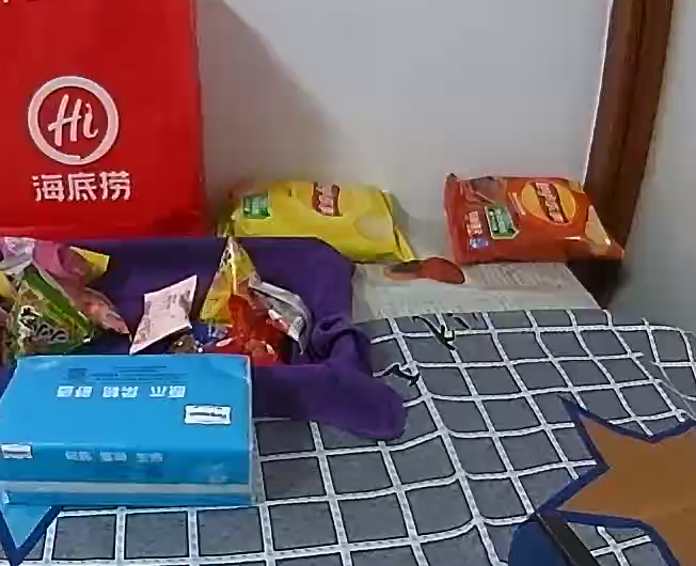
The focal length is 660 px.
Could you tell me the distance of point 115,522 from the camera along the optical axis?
351 mm

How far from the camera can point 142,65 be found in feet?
1.693

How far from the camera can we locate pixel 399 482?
1.322ft

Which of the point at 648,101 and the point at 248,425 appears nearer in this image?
the point at 248,425

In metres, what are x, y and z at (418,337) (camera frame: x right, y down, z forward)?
(0.058, 0.044, 0.534)

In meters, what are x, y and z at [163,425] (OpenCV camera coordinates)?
(-0.101, 0.079, 0.350)

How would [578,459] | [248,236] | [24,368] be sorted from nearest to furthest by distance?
[24,368] < [578,459] < [248,236]

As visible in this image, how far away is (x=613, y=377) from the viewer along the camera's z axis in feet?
1.692

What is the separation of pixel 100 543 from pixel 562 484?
291 millimetres

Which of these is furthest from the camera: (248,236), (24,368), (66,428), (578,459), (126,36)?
(248,236)

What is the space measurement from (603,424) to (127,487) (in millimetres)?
340

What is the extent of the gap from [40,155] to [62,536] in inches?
14.03

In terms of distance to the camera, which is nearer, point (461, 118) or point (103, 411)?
point (103, 411)

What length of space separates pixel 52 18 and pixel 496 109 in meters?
0.472

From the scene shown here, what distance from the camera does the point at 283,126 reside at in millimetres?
684

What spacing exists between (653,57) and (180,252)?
549mm

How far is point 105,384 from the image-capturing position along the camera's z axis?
0.370m

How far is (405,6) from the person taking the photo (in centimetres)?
64.1

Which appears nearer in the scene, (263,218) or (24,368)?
(24,368)

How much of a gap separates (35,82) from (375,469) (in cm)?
42.2

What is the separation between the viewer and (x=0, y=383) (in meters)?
0.406

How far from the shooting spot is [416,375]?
0.487 m

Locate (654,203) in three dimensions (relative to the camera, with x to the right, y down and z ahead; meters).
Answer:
(0.354, -0.094, 0.697)
